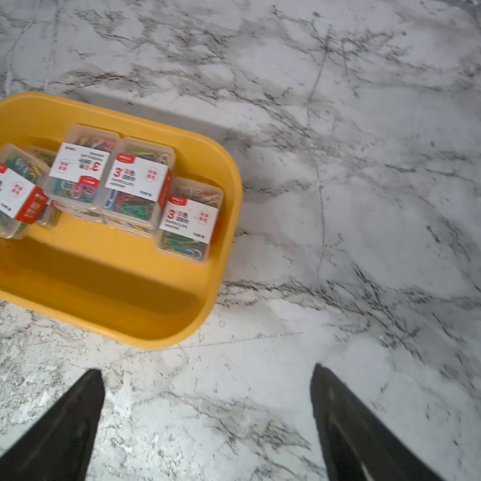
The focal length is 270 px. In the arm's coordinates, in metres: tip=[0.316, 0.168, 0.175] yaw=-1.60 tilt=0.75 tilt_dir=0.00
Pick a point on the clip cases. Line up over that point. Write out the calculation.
Clip cases: at (139, 182)
Where the gripper would land: (213, 344)
Error right in the picture ≈ -0.064 m
Error up in the picture ≈ 0.126 m
Picture right, in the arm's axes = (cos(yaw), sin(yaw)) = (cos(-1.60), sin(-1.60)) = (-0.029, -1.000)
Picture up, in the arm's axes = (-sin(yaw), cos(yaw)) = (1.000, -0.029)
Move = error right × picture right + error up × picture up = -0.064 × (-0.029, -1.000) + 0.126 × (1.000, -0.029) = (0.128, 0.060) m
New position = tip + move = (0.316, 0.168) + (0.128, 0.060) = (0.444, 0.228) m
Length of the move = √(0.128² + 0.060²) = 0.141 m
Lined up to begin with (within 0.02 m)? 0.141 ≥ 0.02, so no
